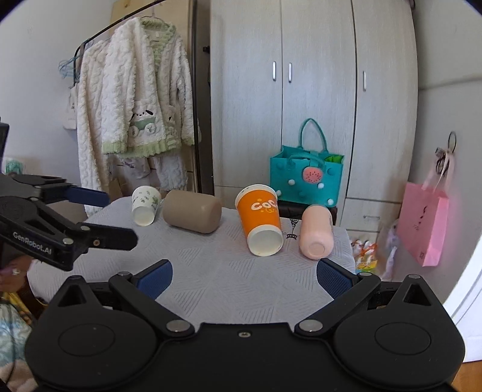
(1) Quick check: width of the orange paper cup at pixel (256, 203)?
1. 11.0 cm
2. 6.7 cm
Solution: 2
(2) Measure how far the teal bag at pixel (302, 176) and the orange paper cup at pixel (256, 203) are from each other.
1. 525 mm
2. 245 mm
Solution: 1
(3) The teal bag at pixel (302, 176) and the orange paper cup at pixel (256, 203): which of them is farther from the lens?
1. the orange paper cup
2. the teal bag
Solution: 2
